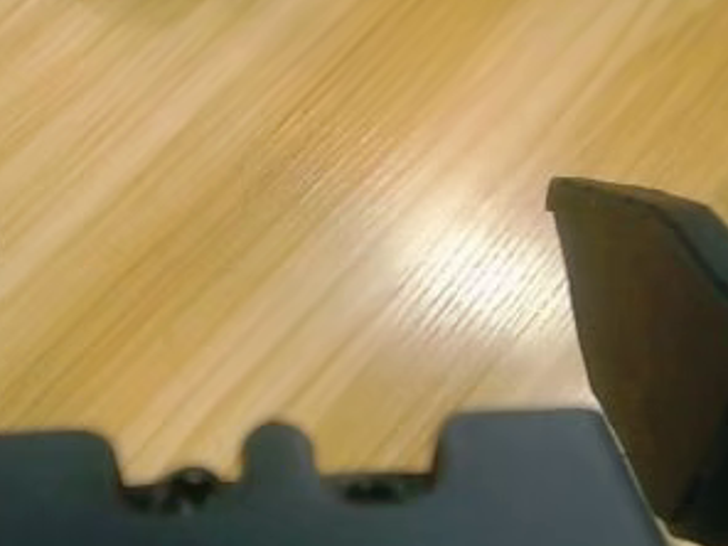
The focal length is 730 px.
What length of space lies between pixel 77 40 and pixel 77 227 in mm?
89

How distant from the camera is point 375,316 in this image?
313 millimetres

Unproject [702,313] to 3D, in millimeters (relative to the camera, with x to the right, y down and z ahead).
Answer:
(38, 5, 89)

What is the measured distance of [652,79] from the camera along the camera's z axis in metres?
0.36

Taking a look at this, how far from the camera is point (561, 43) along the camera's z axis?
14.13 inches

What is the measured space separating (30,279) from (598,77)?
0.27 metres

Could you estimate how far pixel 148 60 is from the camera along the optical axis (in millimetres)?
323

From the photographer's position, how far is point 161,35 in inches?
12.85

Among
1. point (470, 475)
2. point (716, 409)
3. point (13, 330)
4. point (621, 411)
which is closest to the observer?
point (470, 475)

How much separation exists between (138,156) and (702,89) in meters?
0.26

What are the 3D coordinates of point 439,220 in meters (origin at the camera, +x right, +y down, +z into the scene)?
(0.032, -0.023, 0.328)

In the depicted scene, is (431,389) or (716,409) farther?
(431,389)

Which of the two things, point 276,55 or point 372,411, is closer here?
point 372,411

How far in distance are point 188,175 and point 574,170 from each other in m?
0.17

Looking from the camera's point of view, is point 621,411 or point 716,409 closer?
point 716,409

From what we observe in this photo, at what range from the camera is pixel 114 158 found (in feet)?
1.01

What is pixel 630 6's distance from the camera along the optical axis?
1.212 feet

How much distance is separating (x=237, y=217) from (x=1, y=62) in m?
0.13

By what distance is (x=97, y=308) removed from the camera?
29.3 cm

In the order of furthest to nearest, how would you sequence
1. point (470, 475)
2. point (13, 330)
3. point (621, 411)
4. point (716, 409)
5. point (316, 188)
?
point (316, 188) → point (13, 330) → point (621, 411) → point (716, 409) → point (470, 475)

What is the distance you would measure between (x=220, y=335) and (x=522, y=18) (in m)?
0.21

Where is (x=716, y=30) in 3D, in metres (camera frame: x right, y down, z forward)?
(0.165, -0.115, 0.374)

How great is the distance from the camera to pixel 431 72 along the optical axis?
0.34m
